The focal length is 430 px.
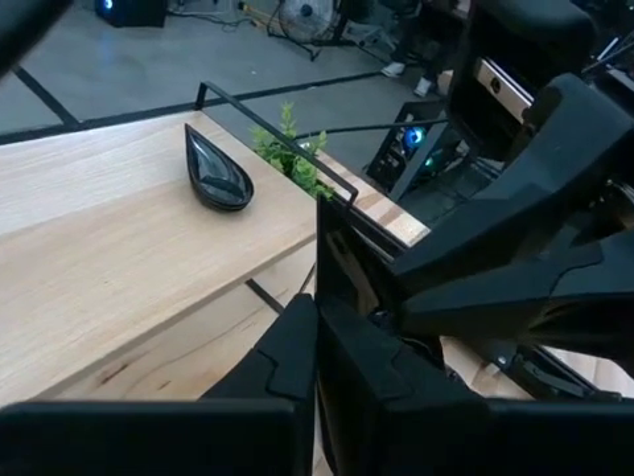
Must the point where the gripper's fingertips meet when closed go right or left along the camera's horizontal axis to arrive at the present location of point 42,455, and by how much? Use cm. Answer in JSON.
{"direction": "left", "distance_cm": 2.3}

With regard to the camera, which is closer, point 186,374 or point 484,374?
point 186,374

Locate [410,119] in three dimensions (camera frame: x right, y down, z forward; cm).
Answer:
(56.2, -72.4, 269.2)

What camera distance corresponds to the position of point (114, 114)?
231.6cm

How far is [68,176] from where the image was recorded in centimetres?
30.6

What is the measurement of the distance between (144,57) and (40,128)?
127.4 centimetres

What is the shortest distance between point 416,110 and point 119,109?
5.774 ft

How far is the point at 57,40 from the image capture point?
107.04 inches

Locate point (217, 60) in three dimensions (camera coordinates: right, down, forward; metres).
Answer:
(-0.819, -1.450, 3.439)

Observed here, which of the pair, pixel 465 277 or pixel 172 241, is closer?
pixel 465 277

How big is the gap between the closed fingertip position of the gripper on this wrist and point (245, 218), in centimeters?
24.9

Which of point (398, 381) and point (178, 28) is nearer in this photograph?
point (398, 381)

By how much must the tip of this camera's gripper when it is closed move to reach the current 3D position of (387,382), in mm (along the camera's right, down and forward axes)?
(11, 1, -46)

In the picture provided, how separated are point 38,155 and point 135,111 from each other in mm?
2379

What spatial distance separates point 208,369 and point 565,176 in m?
0.354

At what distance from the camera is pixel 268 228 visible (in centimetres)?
35.3

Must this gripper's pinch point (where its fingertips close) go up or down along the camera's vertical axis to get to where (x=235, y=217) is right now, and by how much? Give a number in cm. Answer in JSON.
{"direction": "up", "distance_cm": 3.7}

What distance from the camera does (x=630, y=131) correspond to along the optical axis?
0.441ft

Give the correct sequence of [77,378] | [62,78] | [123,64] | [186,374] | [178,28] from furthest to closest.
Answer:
[178,28]
[123,64]
[62,78]
[186,374]
[77,378]

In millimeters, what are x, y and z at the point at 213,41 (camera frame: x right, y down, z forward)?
(-930, -1749, 3753)

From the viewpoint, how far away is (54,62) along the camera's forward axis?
98.23 inches

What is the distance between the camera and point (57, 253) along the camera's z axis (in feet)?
0.830

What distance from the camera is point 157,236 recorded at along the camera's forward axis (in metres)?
0.296

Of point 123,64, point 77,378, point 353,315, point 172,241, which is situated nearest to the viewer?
point 353,315

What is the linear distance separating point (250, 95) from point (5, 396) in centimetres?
322.0

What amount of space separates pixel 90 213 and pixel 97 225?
0.041ft

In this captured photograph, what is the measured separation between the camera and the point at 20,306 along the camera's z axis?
0.718 feet
